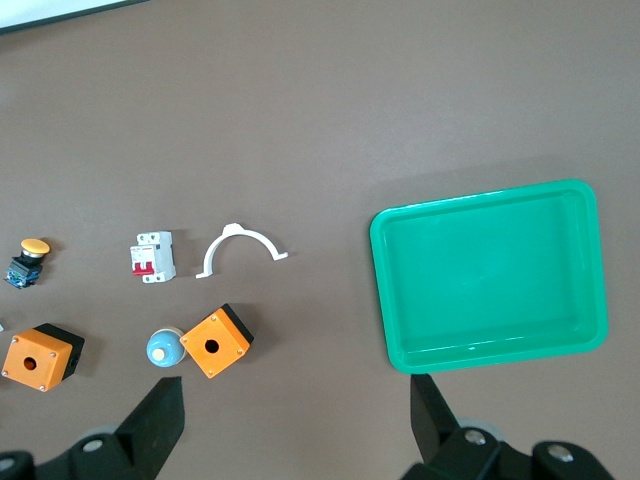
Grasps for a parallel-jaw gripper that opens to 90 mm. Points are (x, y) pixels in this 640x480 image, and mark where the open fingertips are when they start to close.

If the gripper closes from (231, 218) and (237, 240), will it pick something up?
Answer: Yes

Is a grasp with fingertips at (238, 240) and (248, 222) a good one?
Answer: Yes

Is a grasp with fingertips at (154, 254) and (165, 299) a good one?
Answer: No

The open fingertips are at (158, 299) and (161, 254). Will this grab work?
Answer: No

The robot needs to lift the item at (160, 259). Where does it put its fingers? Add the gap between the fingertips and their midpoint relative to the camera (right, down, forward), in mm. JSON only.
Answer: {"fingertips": [[127, 258], [178, 257]], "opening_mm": 82, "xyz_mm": [-265, 25, 602]}

